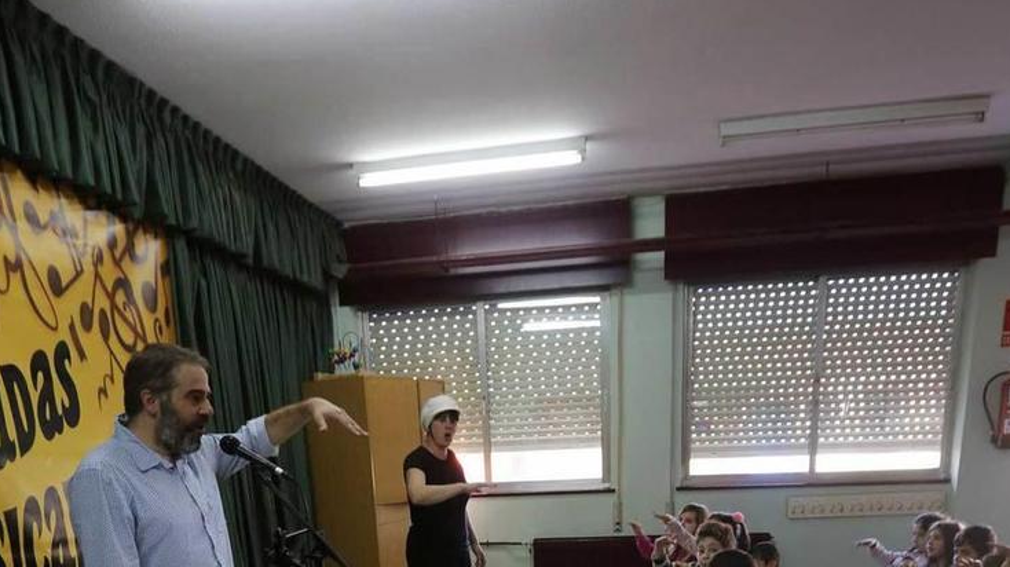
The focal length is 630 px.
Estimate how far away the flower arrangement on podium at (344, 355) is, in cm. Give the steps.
Opposite edges: (348, 331), (348, 373)
True size ≈ 29.0 cm
Apparent size = 373 − 331 = 42 px
Depth = focal length × true size ÷ apparent size = 630 × 29.0 ÷ 42 = 435.0 cm
